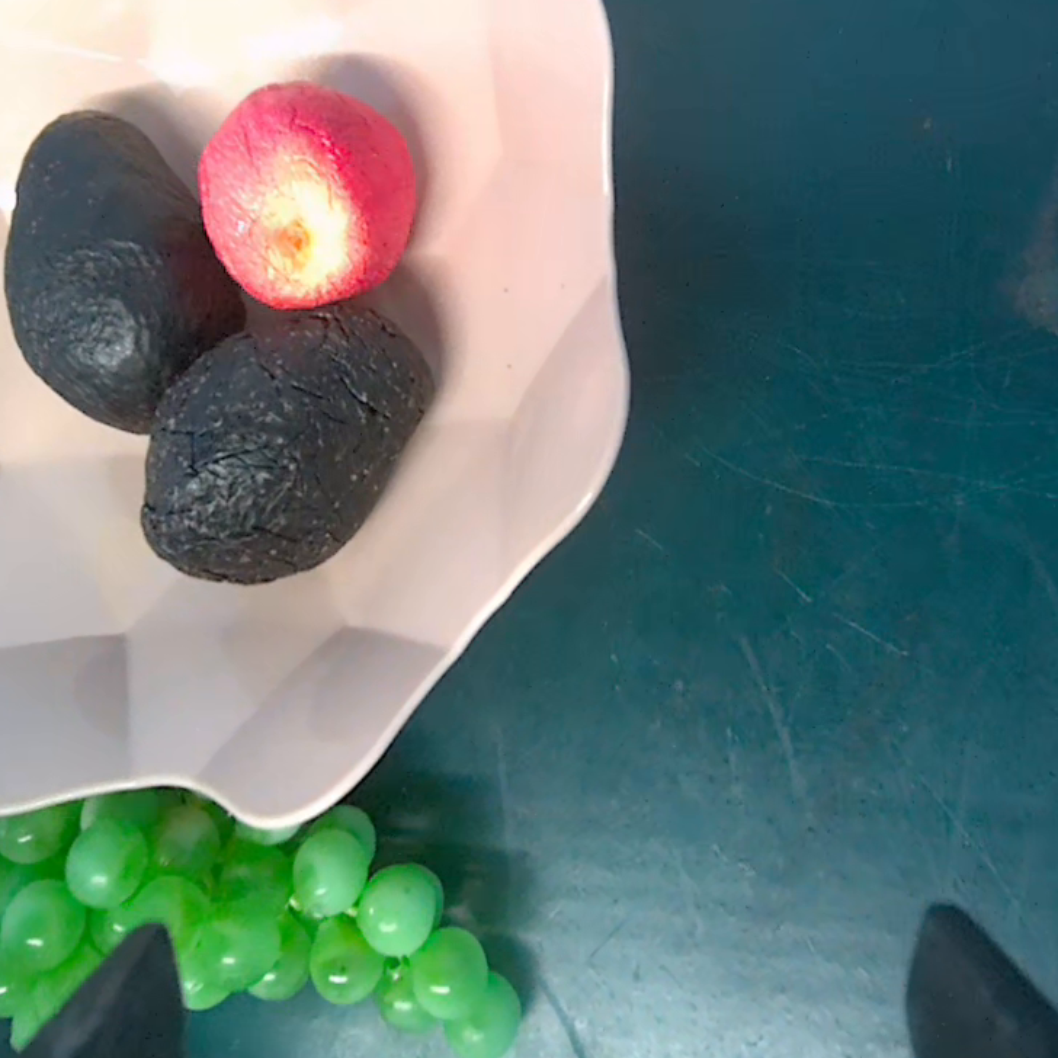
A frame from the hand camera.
Let's figure out how wide the red apple located at (308,186) is. (in cm)
5.5
How far is the red apple located at (308,186) from me, looking through this camera (cm)?
24.4
Quick one: depth of the avocado located at (125,303) (cm)?
25.7
